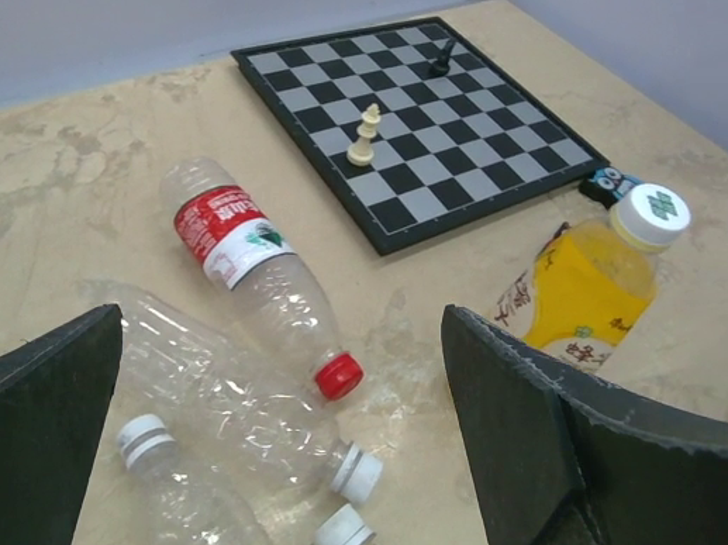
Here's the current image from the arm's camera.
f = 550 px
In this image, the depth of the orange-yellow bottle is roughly 291 millimeters.
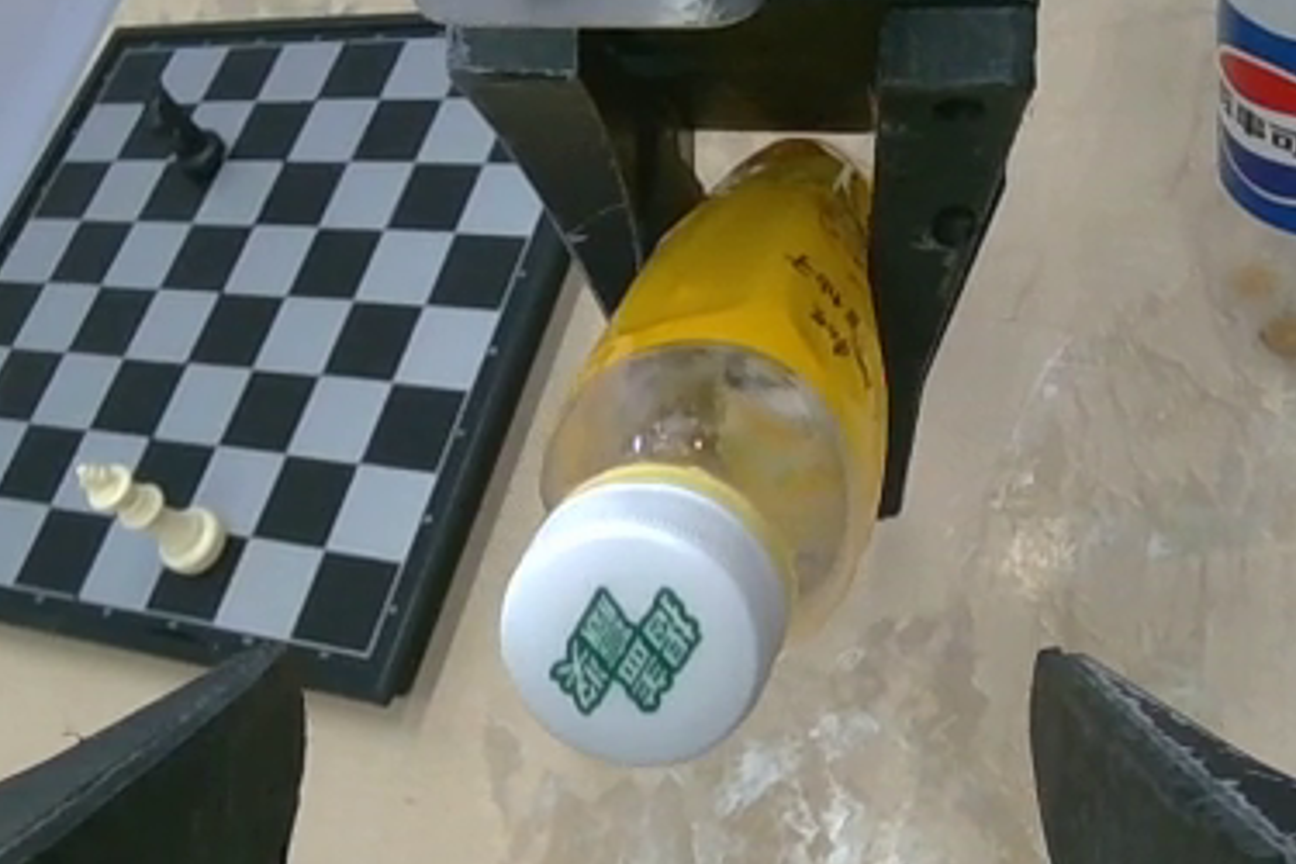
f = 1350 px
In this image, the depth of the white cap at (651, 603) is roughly 141 millimeters.
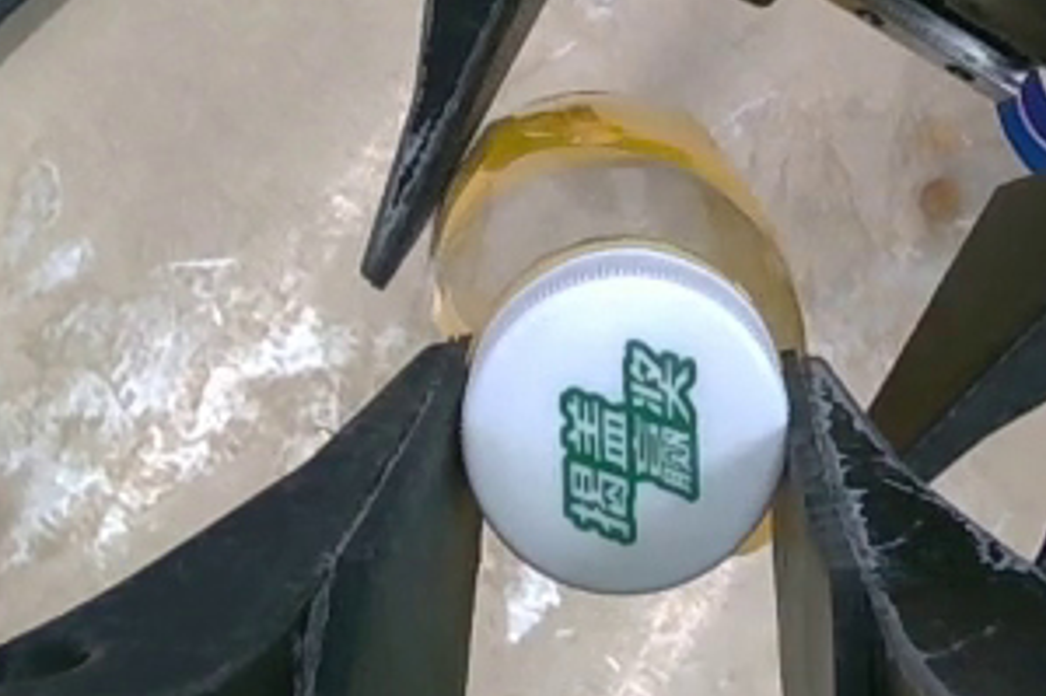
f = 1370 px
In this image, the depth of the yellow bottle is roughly 124 millimeters.
